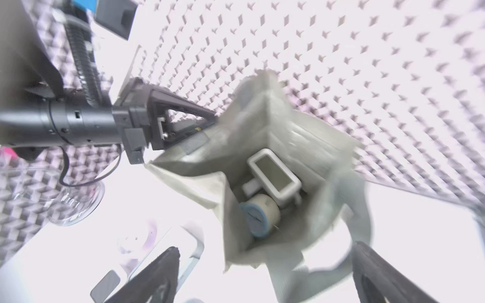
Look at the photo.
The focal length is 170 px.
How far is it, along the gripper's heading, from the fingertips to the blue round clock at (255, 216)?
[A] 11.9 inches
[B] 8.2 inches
B
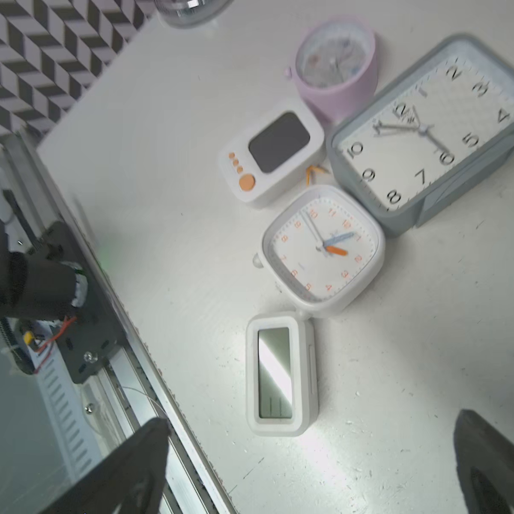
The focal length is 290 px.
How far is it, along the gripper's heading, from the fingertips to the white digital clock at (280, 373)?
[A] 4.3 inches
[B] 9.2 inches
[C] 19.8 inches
A
